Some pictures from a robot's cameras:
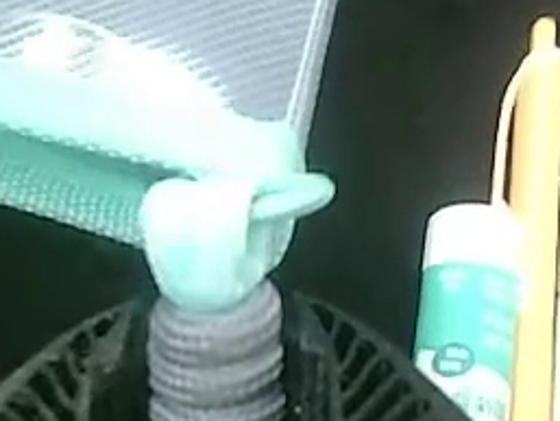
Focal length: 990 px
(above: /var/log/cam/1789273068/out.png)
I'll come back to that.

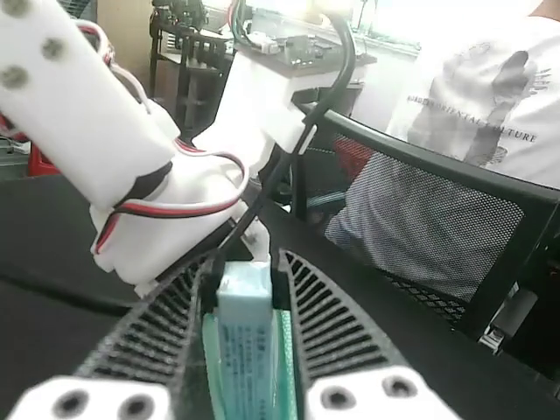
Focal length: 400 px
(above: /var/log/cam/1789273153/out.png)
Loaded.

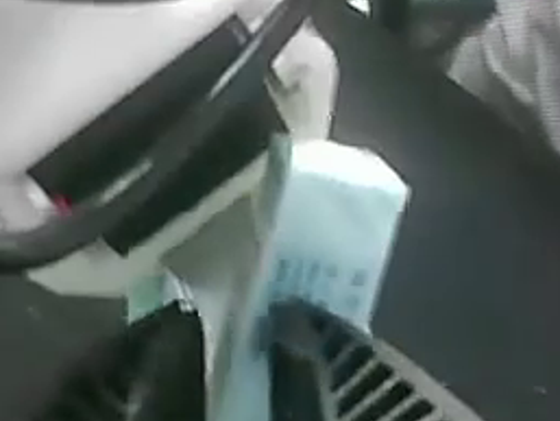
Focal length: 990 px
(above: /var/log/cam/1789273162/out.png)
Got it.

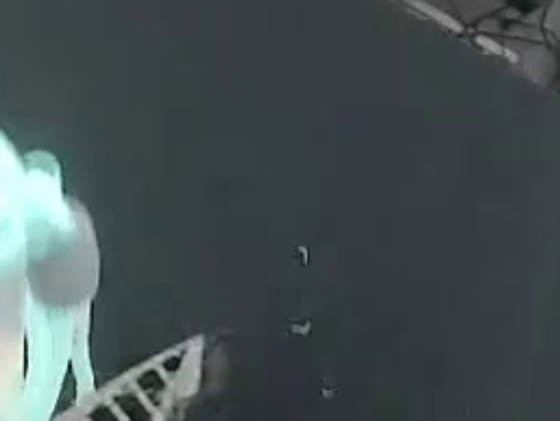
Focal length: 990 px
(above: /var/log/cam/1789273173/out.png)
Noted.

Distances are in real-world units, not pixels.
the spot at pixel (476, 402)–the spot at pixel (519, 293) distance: 0.059m
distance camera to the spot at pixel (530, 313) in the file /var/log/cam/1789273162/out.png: 0.452m
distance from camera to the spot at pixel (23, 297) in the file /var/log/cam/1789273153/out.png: 0.395m
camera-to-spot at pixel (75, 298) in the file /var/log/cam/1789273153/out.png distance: 0.406m
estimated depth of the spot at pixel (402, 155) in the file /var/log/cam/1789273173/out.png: 0.471m
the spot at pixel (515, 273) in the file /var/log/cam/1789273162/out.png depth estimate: 0.471m
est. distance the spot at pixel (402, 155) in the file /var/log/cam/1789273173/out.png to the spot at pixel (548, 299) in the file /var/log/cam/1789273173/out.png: 0.095m
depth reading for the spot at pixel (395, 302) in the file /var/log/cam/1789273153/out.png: 0.494m
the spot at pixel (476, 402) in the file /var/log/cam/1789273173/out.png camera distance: 0.424m
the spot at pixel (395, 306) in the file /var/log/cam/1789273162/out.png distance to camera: 0.435m
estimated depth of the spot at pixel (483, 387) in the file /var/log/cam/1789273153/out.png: 0.399m
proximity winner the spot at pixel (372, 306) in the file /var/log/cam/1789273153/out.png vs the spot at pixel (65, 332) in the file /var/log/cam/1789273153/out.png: the spot at pixel (65, 332) in the file /var/log/cam/1789273153/out.png
